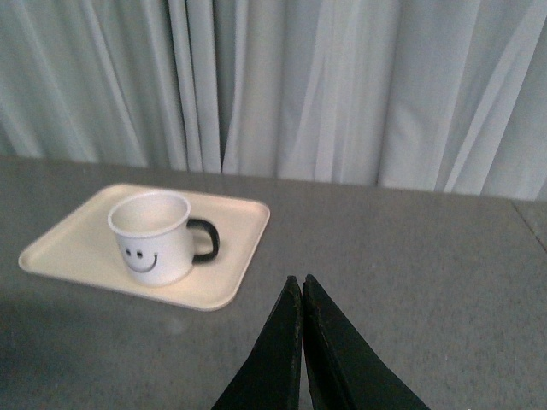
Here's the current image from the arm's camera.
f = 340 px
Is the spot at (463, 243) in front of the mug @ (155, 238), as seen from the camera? no
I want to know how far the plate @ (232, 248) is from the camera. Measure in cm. 49.0 cm, roughly.
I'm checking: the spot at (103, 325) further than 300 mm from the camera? yes
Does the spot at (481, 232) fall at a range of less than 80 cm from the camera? yes
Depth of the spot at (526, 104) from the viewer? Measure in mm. It's 496 mm away.
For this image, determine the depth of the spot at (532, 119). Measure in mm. It's 504 mm away.
